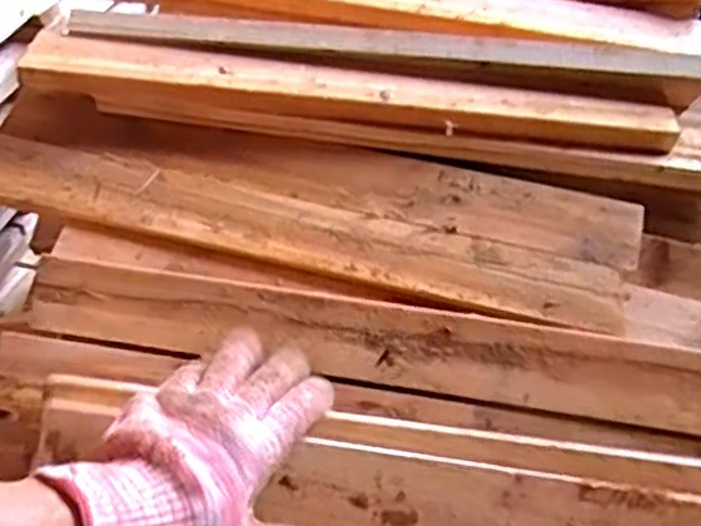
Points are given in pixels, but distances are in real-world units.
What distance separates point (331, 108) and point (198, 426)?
0.874ft

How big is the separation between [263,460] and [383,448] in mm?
79

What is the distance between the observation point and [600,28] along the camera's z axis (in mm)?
635

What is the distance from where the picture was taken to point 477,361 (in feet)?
1.65

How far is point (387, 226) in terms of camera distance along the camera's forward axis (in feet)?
1.84

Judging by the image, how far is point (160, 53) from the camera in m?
0.58

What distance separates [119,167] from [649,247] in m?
0.40

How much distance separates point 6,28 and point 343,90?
465 millimetres

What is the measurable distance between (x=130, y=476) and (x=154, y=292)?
16.4cm

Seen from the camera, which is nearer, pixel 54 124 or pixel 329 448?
pixel 329 448

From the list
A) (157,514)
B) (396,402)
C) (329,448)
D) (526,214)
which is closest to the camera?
(157,514)

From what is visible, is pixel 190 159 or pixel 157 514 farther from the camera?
pixel 190 159

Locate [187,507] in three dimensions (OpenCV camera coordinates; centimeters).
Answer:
(-8.0, 12.0, 37.8)

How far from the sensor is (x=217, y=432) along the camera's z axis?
41.1cm

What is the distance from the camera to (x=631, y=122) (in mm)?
574

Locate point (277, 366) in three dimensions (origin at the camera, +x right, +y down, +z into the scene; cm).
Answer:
(-4.5, 6.3, 47.3)

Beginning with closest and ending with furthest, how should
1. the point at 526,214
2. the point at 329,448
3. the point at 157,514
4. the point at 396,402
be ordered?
the point at 157,514 → the point at 329,448 → the point at 396,402 → the point at 526,214

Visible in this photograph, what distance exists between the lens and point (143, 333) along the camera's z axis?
0.52 meters

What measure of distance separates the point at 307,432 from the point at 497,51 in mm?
316

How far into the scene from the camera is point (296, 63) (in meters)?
0.58

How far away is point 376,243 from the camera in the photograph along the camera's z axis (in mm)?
555

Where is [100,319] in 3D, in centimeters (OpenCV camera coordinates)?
(-16.9, 3.9, 51.7)
